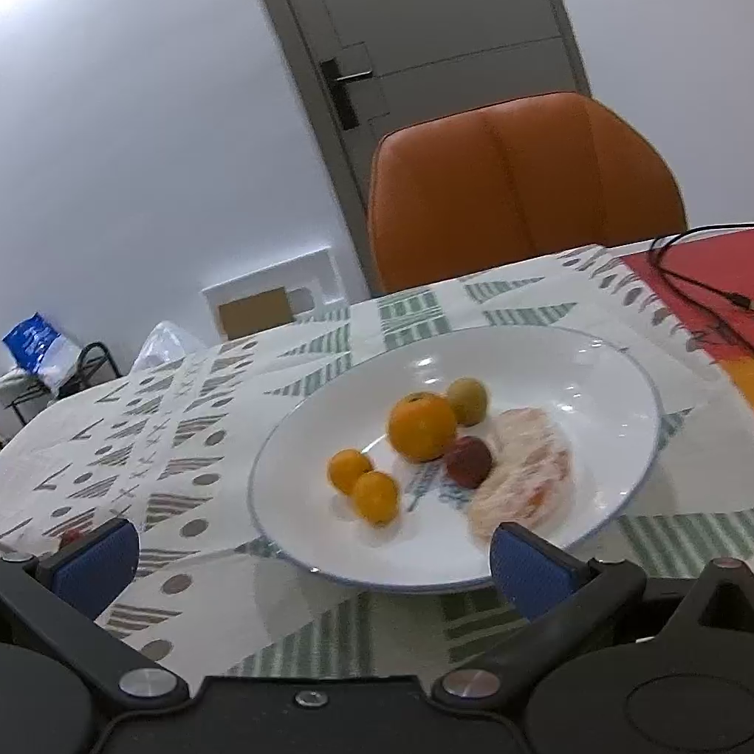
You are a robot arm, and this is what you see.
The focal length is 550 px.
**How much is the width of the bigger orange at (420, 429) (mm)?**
37

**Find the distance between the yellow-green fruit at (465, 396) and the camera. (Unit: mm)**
301

